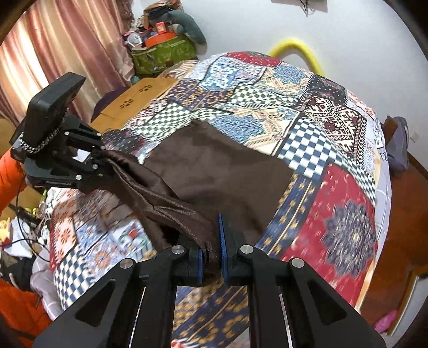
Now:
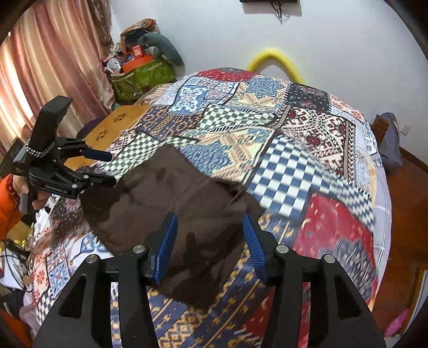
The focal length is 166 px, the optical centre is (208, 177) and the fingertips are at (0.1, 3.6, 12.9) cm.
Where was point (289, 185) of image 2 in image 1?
[311, 155]
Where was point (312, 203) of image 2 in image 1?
[328, 170]
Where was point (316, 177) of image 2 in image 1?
[332, 152]
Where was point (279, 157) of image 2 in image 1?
[304, 133]
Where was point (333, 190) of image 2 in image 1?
[344, 164]
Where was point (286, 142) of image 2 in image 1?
[309, 122]
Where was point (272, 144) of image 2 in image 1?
[298, 122]
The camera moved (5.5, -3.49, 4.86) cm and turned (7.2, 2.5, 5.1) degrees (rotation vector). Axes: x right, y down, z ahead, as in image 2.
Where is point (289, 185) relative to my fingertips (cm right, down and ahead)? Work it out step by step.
Same point in image 1: (311, 155)
Lens distortion: too large to triangulate
Depth by eye ≈ 21.7 cm
Right of the camera ≈ 11.4 cm
Down from the camera ≈ 1.2 cm
Offset = (right, down, depth) - fingertips = (11.4, 1.2, 21.7) - (0.1, 3.6, 12.9) = (11.3, -2.4, 8.8) cm
Would the fingertips close on that exact spot? no
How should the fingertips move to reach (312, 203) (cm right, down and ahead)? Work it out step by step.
Same point in image 1: (328, 170)
Lens distortion: too large to triangulate
Depth by eye ≈ 19.0 cm
Right of the camera ≈ 13.9 cm
Down from the camera ≈ 3.5 cm
Offset = (right, down, depth) - fingertips = (13.9, 3.5, 19.0) - (0.1, 3.6, 12.9) = (13.8, -0.1, 6.1) cm
Would the fingertips close on that exact spot? no
